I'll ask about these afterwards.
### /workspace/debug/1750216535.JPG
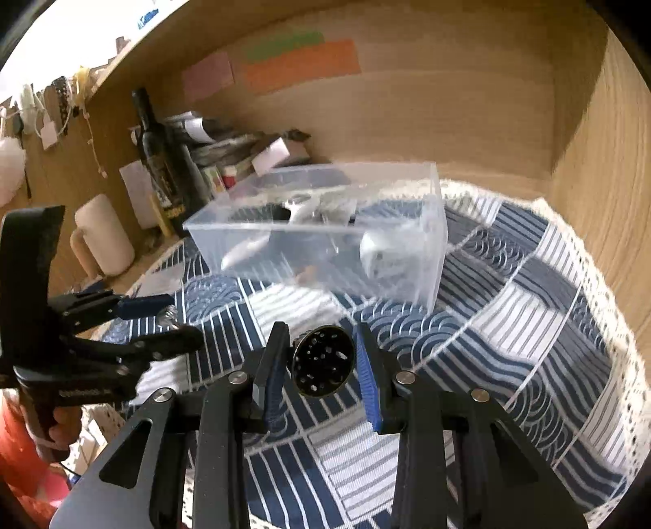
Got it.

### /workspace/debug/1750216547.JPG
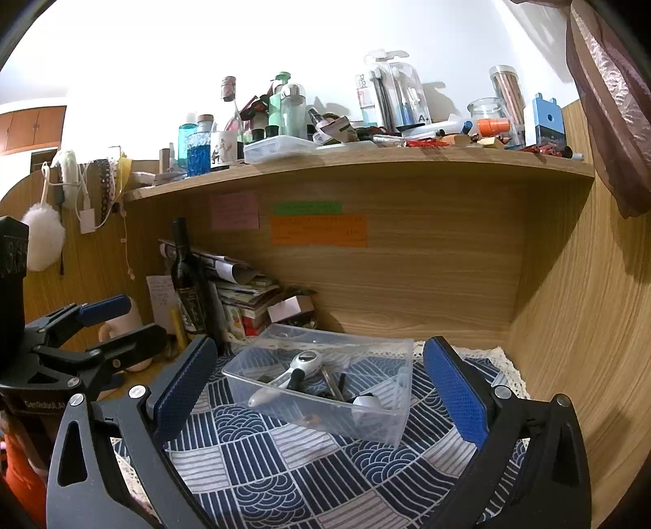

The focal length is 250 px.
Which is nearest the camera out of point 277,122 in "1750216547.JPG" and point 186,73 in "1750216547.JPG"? point 277,122 in "1750216547.JPG"
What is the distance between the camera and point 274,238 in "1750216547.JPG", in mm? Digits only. 543
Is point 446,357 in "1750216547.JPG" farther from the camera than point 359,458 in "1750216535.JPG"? no
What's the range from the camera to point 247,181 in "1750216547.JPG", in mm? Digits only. 336
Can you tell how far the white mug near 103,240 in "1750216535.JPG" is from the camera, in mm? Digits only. 331
